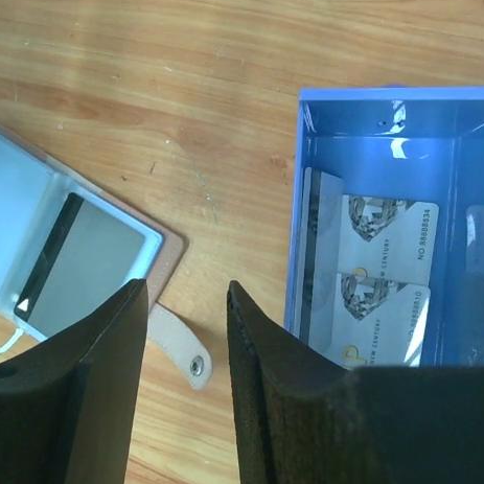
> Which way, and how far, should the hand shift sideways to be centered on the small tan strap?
1.0 centimeters to the left.
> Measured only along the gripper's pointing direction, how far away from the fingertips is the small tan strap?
3.9 centimeters.
